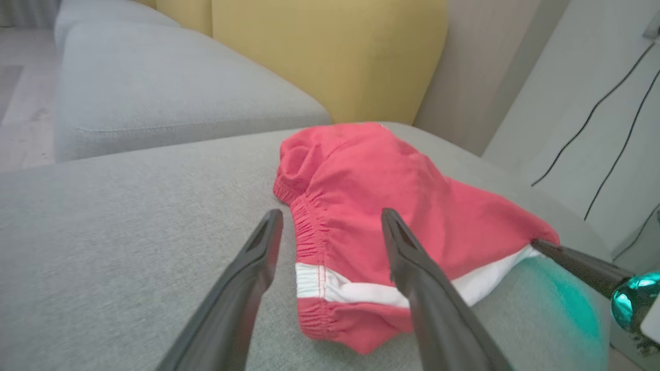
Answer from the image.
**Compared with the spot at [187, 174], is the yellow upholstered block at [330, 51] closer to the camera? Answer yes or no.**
No

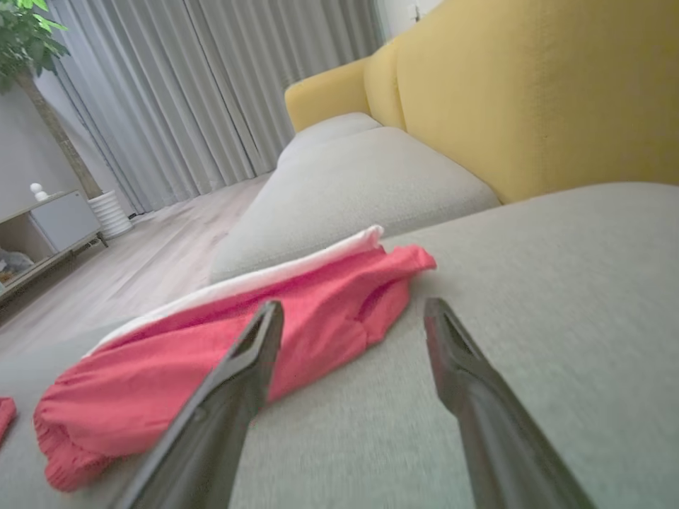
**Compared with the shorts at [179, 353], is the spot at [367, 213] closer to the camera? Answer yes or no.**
No

